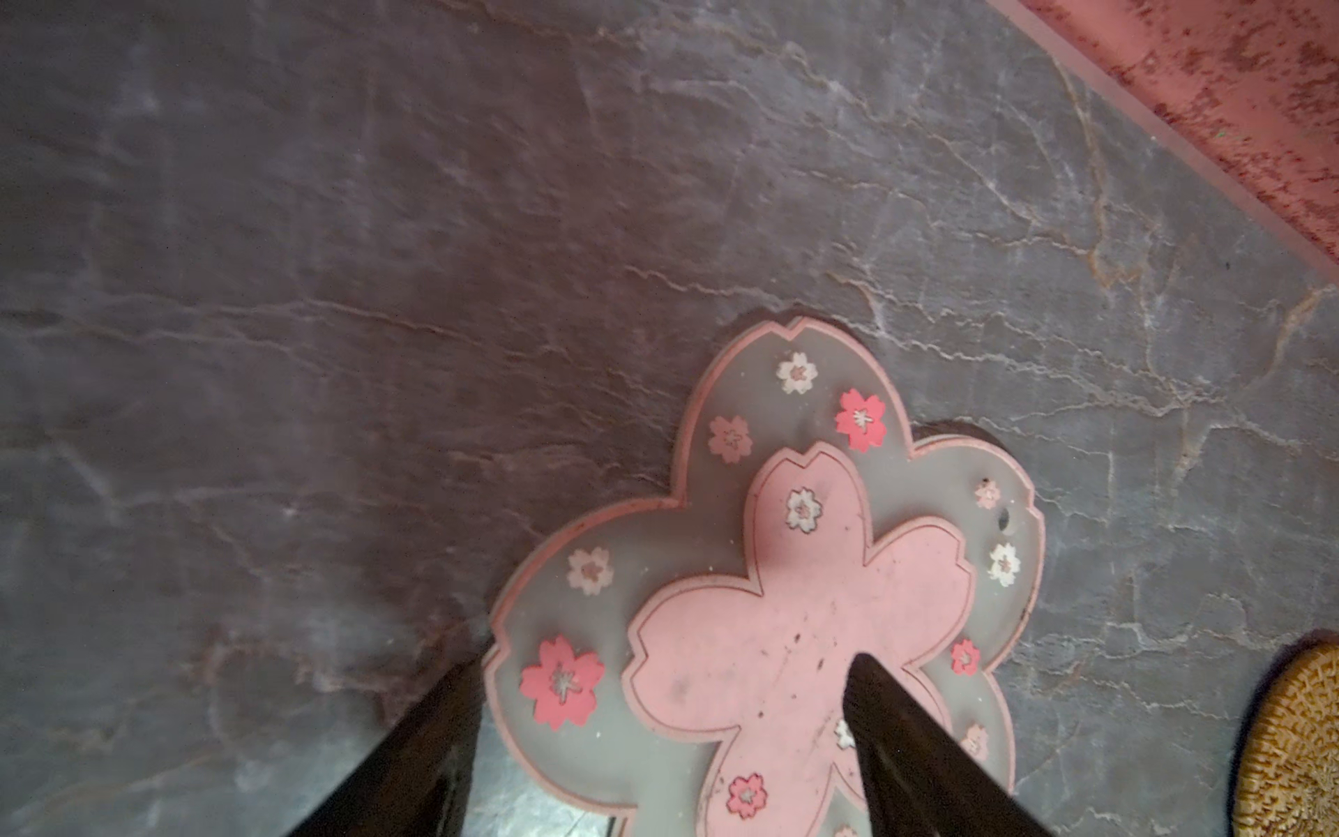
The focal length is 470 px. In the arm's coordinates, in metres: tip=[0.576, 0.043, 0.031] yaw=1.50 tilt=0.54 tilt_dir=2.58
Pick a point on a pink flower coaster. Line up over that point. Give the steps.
Pink flower coaster: pixel (797, 579)
Going straight down, the gripper lands at: (644, 656)
Gap right in the picture ≈ 0.040 m
Gap up in the picture ≈ 0.013 m
Picture right, in the arm's axes = (cos(yaw), sin(yaw)) = (cos(1.50), sin(1.50)) = (0.071, 0.997)
Picture up, in the arm's axes = (-sin(yaw), cos(yaw)) = (-0.997, 0.071)
Move = gap right × picture right + gap up × picture up = 0.040 × (0.071, 0.997) + 0.013 × (-0.997, 0.071) = (-0.010, 0.041) m
Target = tip + move = (0.576, 0.043) + (-0.010, 0.041) = (0.566, 0.084) m
Distance to move = √((-0.010)² + 0.041²) = 0.042 m
Already lined up (within 0.02 m)? 0.042 ≥ 0.02, so no
